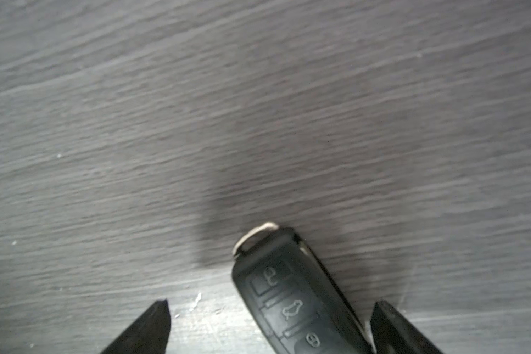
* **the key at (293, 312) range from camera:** 3.5 inches.
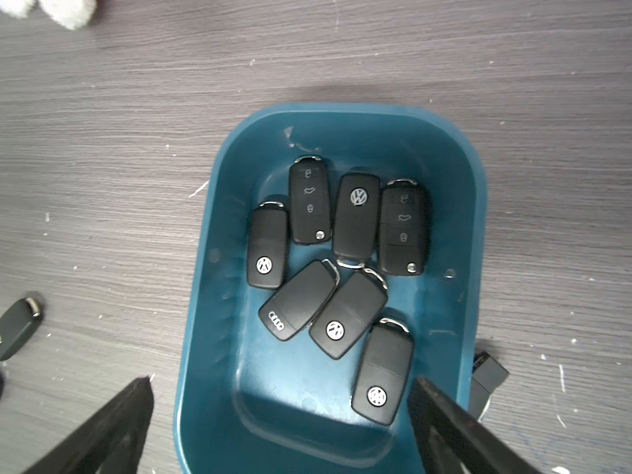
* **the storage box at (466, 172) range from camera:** 5.9 inches.
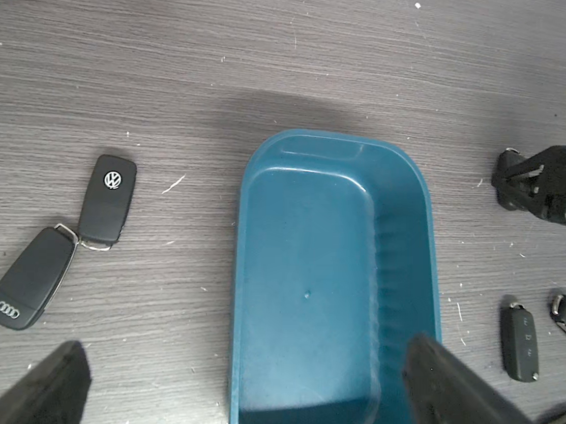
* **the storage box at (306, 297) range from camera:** 12.0 inches.
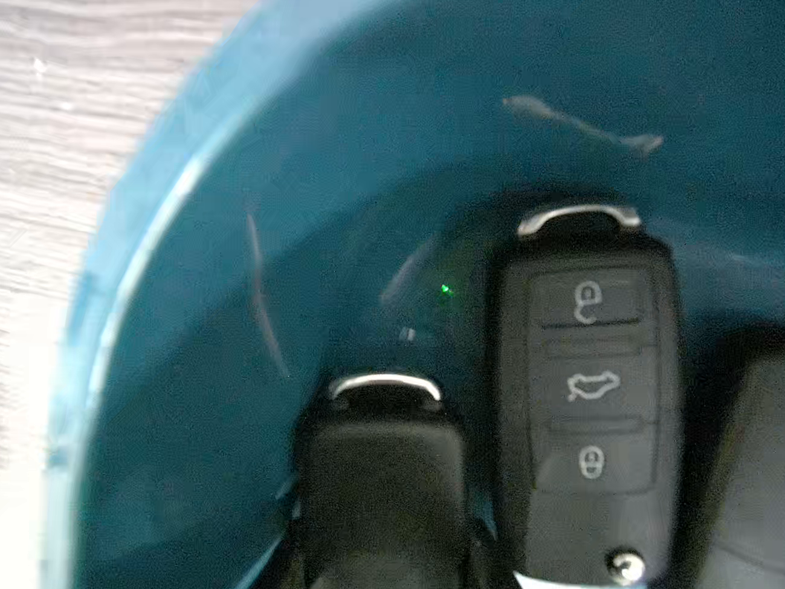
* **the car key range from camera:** 2.9 inches.
